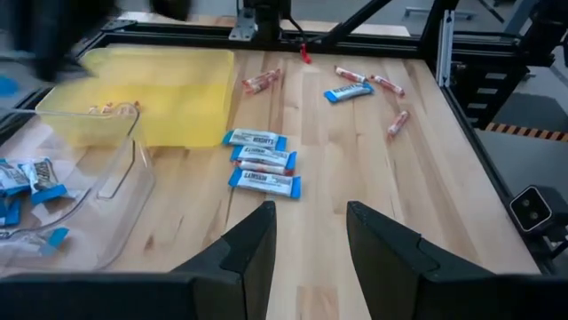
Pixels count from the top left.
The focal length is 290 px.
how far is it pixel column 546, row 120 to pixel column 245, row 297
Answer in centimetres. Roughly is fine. Best guess: 244 cm.
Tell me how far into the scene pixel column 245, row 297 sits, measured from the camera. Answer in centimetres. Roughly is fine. I'd estimate 6 cm.
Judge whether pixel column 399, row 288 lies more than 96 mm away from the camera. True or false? False.
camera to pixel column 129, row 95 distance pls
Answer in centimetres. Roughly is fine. Looks like 52 cm.
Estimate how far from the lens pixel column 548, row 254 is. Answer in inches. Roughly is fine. Maybe 13 in.
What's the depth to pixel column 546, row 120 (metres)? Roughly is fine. 1.82 m.
